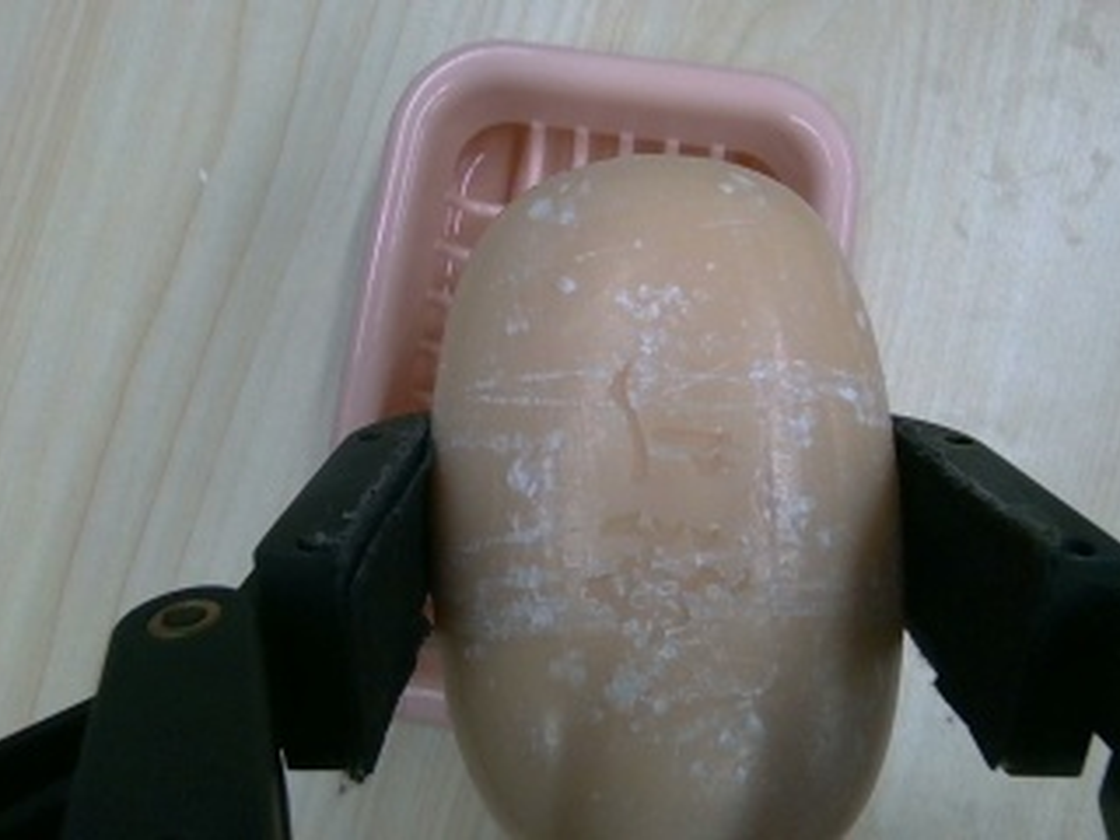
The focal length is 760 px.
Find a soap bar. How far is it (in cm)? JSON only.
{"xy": [666, 586], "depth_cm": 7.5}
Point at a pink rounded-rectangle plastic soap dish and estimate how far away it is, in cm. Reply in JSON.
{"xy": [519, 113], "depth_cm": 14.7}
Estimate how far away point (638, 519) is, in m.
0.076
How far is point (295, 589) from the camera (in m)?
0.067
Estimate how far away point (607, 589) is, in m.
0.075
